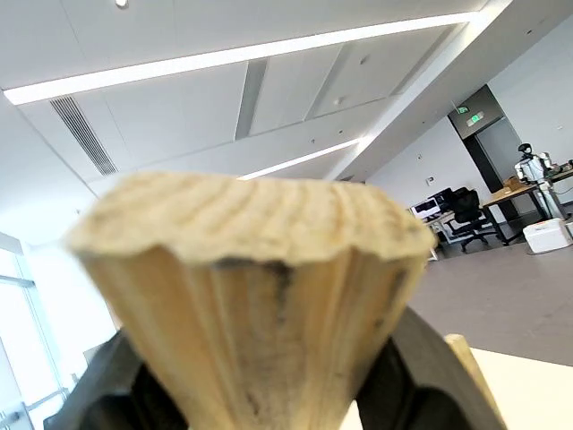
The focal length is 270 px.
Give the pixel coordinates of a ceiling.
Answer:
(179,89)

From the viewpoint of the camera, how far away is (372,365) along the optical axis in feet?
0.212

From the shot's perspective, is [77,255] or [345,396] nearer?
[77,255]

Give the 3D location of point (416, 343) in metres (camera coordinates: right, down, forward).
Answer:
(0.031, 0.024, 0.062)

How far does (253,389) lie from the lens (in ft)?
0.199

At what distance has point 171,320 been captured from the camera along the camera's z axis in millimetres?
51

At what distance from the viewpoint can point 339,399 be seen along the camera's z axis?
6.7 cm

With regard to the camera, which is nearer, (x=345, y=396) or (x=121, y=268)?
(x=121, y=268)

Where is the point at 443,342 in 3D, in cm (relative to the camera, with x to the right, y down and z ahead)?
(3.8, 2.4, 6.4)

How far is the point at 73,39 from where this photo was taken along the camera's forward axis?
1452mm

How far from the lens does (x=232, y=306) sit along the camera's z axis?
0.049 meters

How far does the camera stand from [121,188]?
0.189 ft

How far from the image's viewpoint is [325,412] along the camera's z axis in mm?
68

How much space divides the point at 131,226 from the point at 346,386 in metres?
0.059

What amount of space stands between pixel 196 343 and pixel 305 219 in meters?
0.033
